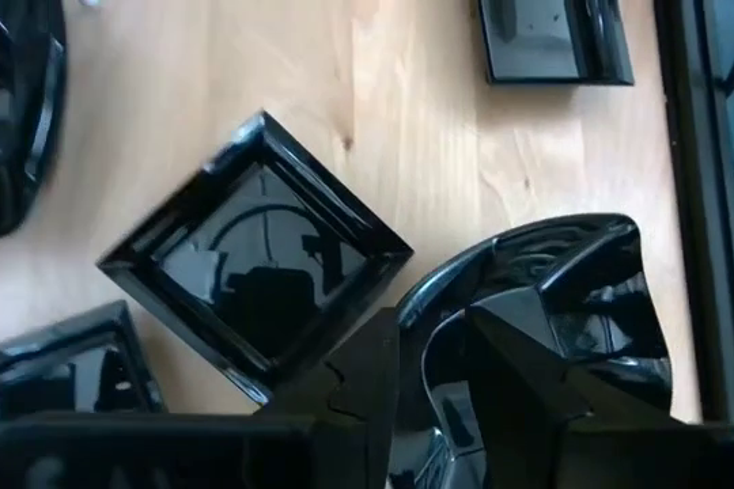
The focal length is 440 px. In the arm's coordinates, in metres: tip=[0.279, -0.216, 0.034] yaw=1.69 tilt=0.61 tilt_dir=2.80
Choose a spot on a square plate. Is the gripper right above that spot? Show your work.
Square plate: pixel (257, 265)
Spot straight below the gripper: (406, 326)
Error right in the picture ~ -0.038 m
Error up in the picture ~ 0.019 m
Picture right, in the arm's axes = (cos(yaw), sin(yaw)) = (cos(1.69), sin(1.69)) = (-0.119, 0.993)
Picture up, in the arm's axes = (-sin(yaw), cos(yaw)) = (-0.993, -0.119)
Move = error right * picture right + error up * picture up = -0.038 * (-0.119, 0.993) + 0.019 * (-0.993, -0.119) = (-0.014, -0.040) m
Target = tip + move = (0.279, -0.216) + (-0.014, -0.040) = (0.265, -0.256) m
Distance to move = sqrt((-0.014)**2 + (-0.040)**2) = 0.042 m
Lined up (within 0.02 m)? 0.042 >= 0.02, so no
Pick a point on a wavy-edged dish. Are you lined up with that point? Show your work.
Wavy-edged dish: pixel (556, 306)
Spot straight below the gripper: (406, 326)
Error right in the picture ~ 0.045 m
Error up in the picture ~ 0.006 m
Picture right, in the arm's axes = (cos(yaw), sin(yaw)) = (cos(1.69), sin(1.69)) = (-0.119, 0.993)
Picture up, in the arm's axes = (-sin(yaw), cos(yaw)) = (-0.993, -0.119)
Move = error right * picture right + error up * picture up = 0.045 * (-0.119, 0.993) + 0.006 * (-0.993, -0.119) = (-0.011, 0.044) m
Target = tip + move = (0.279, -0.216) + (-0.011, 0.044) = (0.268, -0.172) m
Distance to move = sqrt((-0.011)**2 + 0.044**2) = 0.045 m
Lined up (within 0.02 m)? 0.045 >= 0.02, so no
